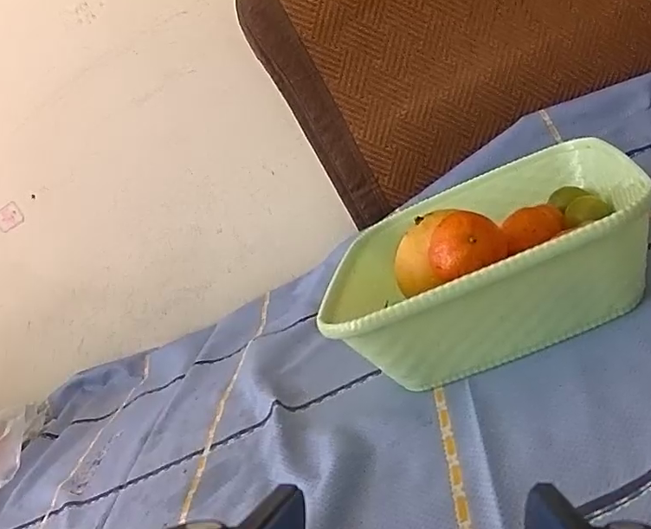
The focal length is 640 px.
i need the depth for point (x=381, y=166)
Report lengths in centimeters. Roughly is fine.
About 57 centimeters

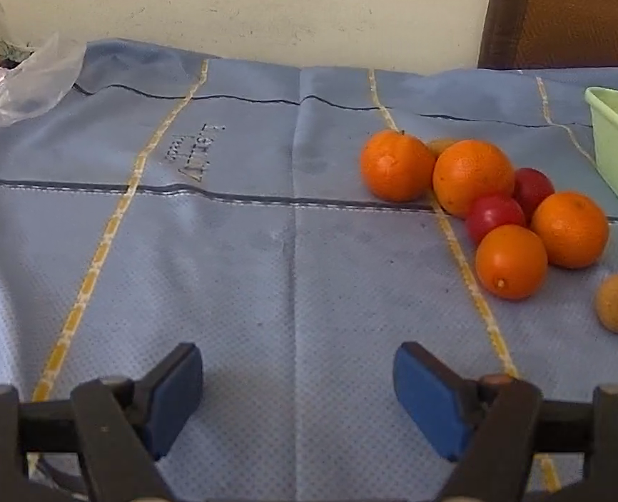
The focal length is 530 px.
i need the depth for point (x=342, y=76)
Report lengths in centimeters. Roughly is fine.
About 46 centimeters

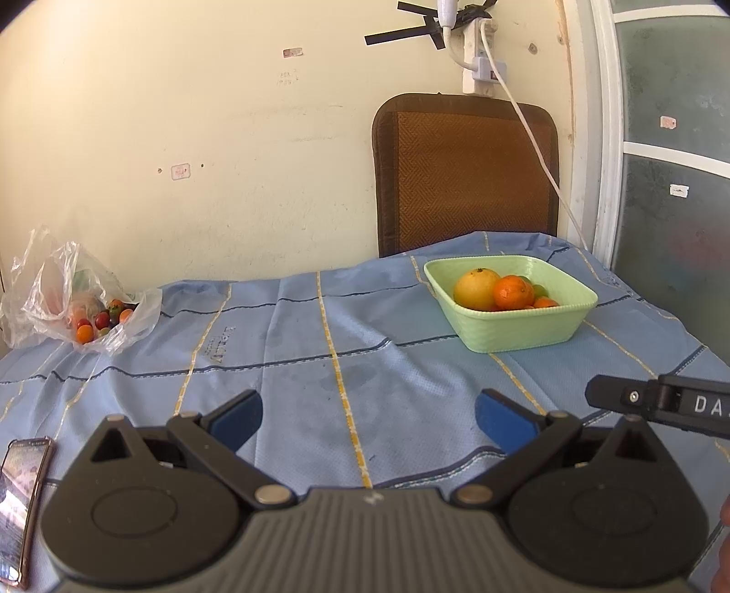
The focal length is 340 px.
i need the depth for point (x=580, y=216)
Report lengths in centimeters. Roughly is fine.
About 61 centimeters

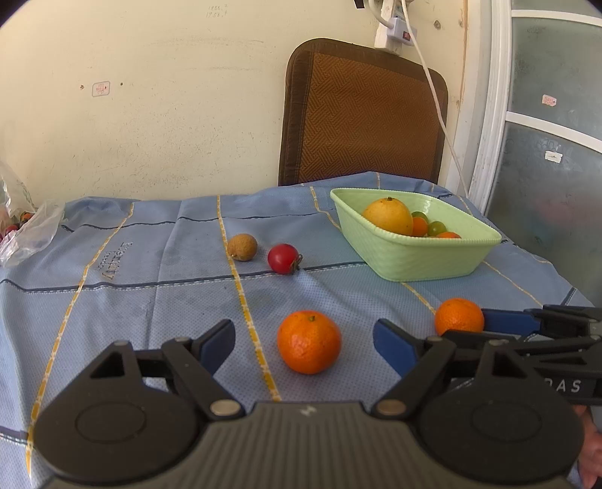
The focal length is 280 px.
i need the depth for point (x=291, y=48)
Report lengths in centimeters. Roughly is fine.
About 38 centimeters

